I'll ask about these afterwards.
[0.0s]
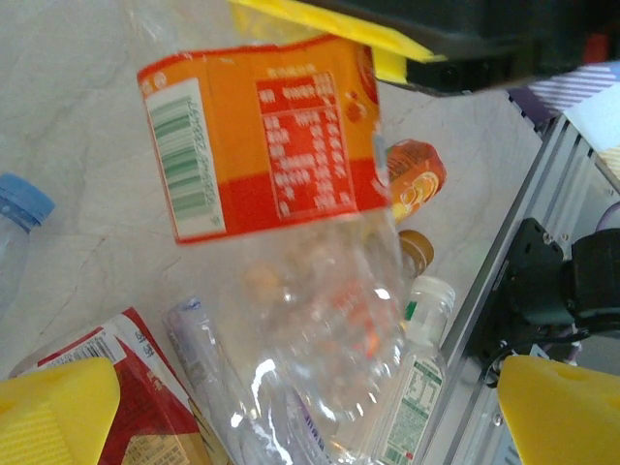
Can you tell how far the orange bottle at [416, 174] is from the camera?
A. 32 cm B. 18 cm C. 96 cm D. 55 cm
A
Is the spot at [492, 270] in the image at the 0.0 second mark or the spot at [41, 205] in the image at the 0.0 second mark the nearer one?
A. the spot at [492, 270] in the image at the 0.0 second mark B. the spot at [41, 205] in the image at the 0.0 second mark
B
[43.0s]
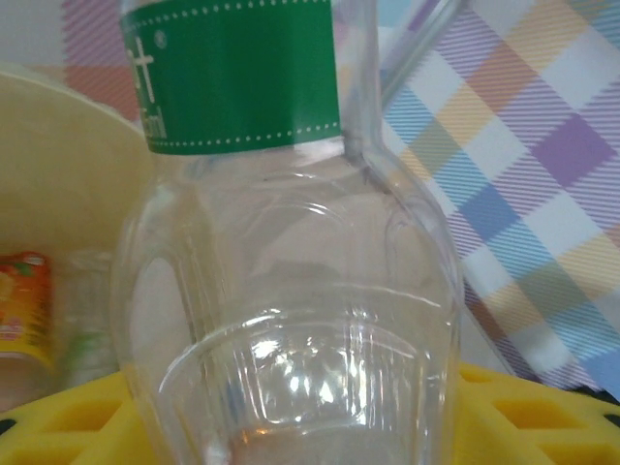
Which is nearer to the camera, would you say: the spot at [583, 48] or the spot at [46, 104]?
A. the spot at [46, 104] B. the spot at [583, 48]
A
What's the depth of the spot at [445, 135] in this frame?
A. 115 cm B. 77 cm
B
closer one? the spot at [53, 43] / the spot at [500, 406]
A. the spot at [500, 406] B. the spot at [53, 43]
A
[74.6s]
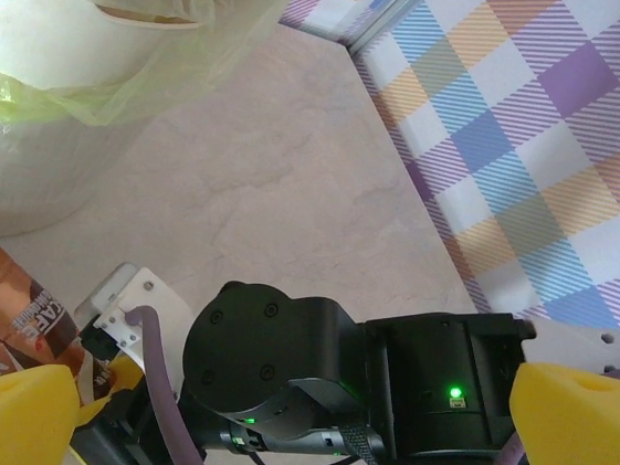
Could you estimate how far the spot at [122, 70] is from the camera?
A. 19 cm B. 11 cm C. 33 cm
A
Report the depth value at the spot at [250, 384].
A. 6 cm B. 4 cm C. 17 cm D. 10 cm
C
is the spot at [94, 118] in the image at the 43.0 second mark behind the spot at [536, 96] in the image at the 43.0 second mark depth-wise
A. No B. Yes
A
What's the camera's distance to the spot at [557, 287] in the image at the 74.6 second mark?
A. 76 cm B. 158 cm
A
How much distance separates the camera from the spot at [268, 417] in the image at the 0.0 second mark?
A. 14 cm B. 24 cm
B
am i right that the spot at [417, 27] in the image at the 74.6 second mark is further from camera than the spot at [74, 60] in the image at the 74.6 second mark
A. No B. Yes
B
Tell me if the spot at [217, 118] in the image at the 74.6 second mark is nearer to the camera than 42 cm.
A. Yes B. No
B
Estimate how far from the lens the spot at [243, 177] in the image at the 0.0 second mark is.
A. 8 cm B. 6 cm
A
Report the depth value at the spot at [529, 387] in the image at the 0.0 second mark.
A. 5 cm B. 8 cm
B
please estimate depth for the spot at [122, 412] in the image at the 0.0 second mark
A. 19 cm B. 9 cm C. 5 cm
A
